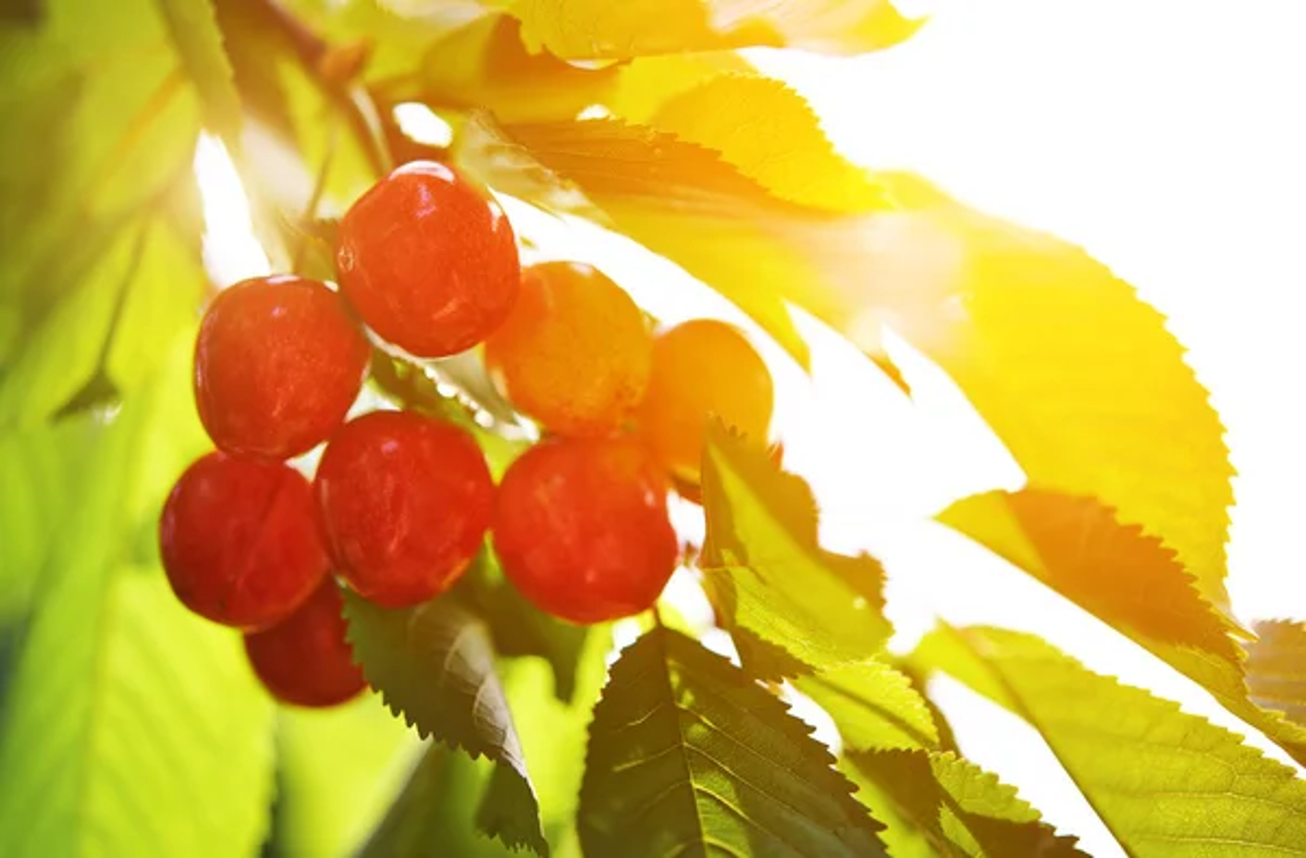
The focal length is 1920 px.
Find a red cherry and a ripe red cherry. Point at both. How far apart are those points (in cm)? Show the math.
Red cherry: pixel (403, 504), depth ≈ 22.1 cm
Ripe red cherry: pixel (427, 260), depth ≈ 21.5 cm
Difference across the image ≈ 2.8 cm
Depth difference = 22.1 − 21.5 = 0.6 cm
Distance = √(difference across the image² + depth difference²) = √(2.8² + 0.6²) = 2.9 cm
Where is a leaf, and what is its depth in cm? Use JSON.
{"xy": [1074, 377], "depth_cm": 22.4}
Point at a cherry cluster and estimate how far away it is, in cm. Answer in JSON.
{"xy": [429, 462], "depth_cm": 22.4}
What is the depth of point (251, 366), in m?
0.22
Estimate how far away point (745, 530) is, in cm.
20.0
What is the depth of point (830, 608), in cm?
20.1
